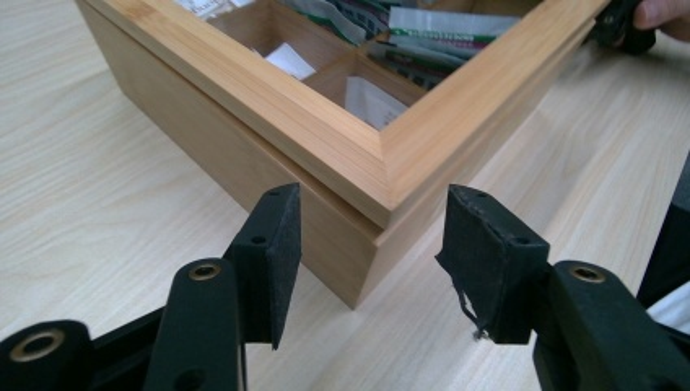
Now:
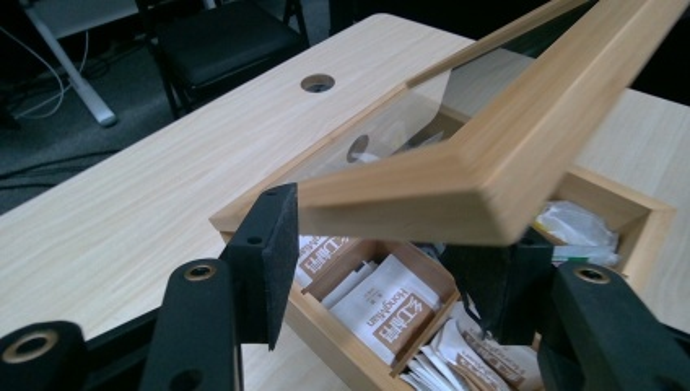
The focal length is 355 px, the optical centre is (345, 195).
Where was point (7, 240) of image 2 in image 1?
out of view
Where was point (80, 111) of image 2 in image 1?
out of view
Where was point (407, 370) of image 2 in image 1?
hidden
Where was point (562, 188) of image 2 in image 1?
[487, 9]
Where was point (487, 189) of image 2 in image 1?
moved
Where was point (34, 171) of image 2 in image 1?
out of view
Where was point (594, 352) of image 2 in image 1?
on the gripper
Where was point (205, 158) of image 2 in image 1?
out of view
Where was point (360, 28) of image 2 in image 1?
out of view
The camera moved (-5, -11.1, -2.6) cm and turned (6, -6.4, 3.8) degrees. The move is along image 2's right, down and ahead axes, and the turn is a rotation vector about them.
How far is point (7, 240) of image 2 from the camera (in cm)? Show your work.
Same point in image 1: out of view, so can't triangulate
Depth ≈ 34.6 cm
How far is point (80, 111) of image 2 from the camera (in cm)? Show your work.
Same point in image 1: out of view, so can't triangulate
Depth ≈ 156.6 cm
